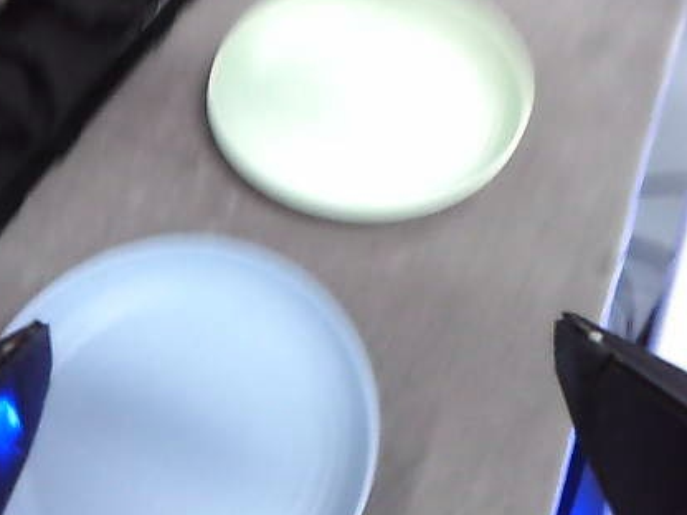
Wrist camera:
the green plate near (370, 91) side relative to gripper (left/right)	right
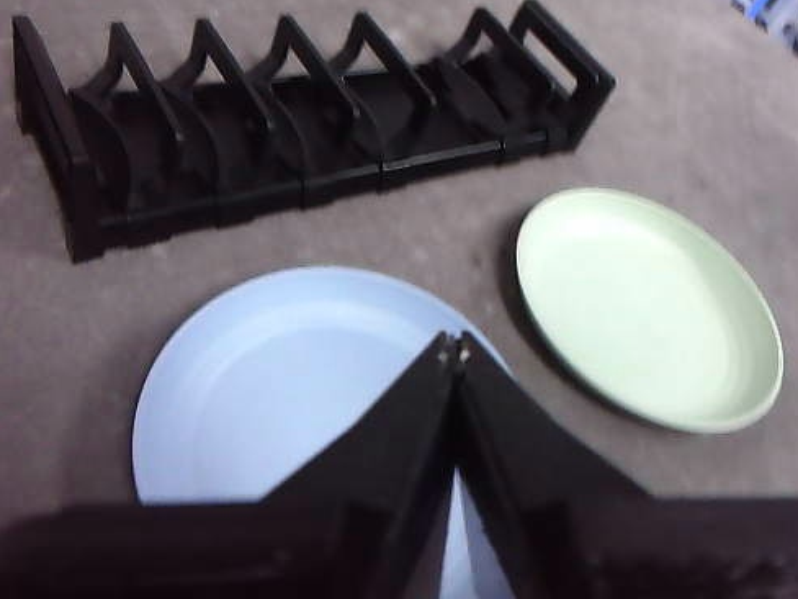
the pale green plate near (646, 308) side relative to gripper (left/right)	right
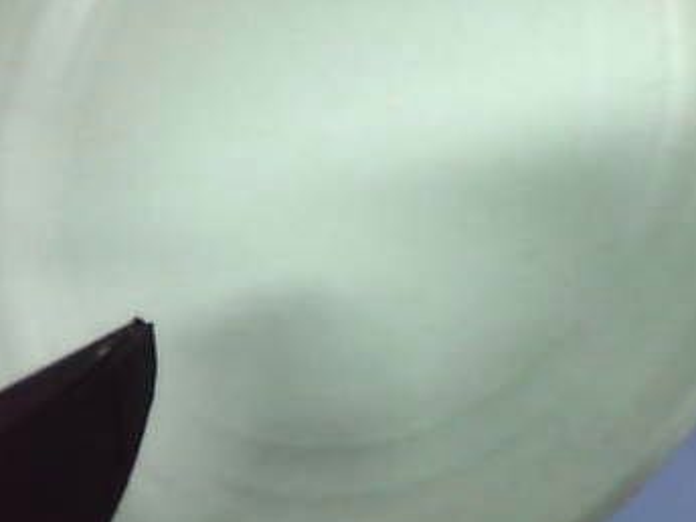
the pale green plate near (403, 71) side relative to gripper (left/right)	left
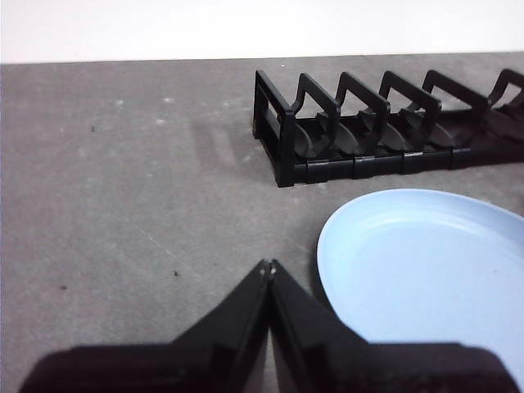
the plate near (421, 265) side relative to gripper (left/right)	right
